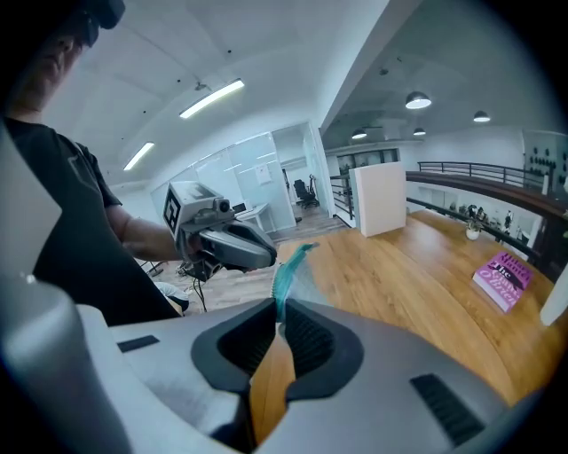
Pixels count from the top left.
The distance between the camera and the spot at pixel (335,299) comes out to 0.4 meters.
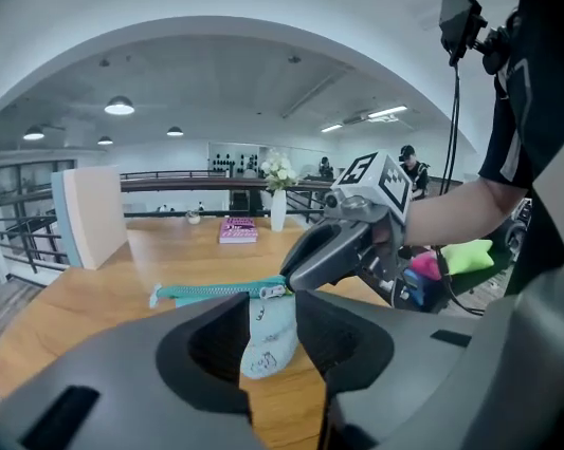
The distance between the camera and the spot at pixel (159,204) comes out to 5.0 meters.
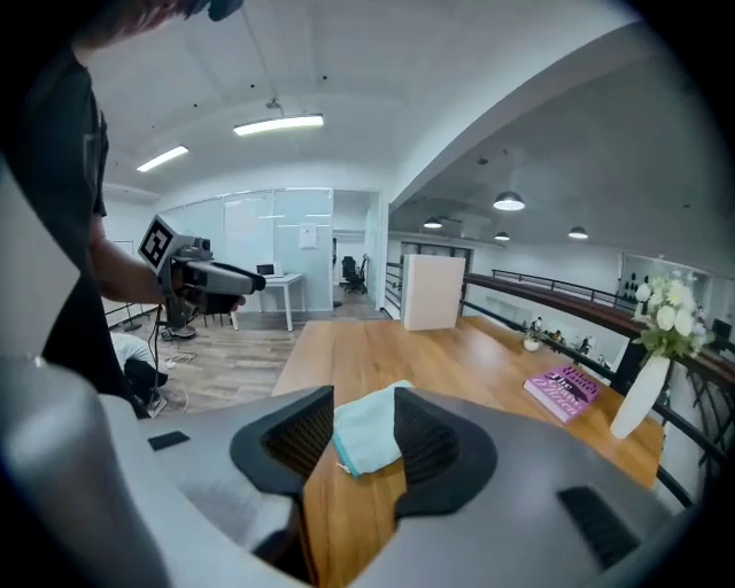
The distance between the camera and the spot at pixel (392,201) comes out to 2.9 meters.
